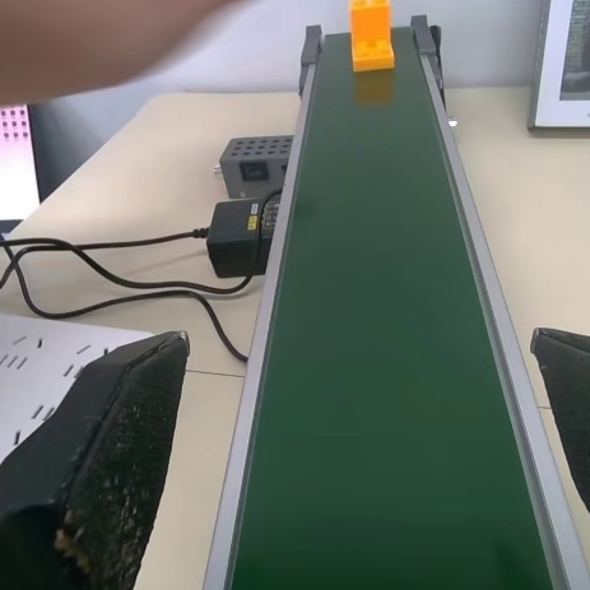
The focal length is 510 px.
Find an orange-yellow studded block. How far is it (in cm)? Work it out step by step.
Pixel: (372, 50)
Endpoints: (352, 33), (391, 32)
Size in pixels = √((391 - 352)² + (33 - 32)²) = 39 px
Actual size ≈ 3.0 cm
Distance = focal length · actual size / size in pixels = 510 · 3.0 / 39 = 39.2 cm
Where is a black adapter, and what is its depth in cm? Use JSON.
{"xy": [241, 230], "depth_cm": 32.6}
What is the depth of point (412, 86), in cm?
36.4
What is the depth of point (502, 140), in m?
0.44
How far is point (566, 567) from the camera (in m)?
0.12
